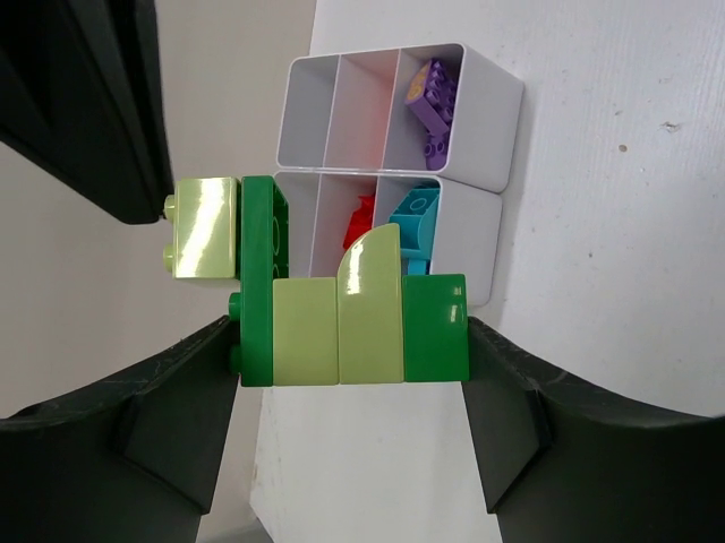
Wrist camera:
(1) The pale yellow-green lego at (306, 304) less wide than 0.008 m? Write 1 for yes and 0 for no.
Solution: 0
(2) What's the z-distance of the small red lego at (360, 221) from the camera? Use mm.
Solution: That's 364 mm.
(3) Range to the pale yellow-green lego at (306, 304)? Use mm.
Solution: About 128 mm.
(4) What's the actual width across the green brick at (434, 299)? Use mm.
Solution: Probably around 18 mm.
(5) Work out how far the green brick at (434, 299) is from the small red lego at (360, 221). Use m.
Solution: ~0.24 m
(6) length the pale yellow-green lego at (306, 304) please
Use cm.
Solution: That's around 3 cm.
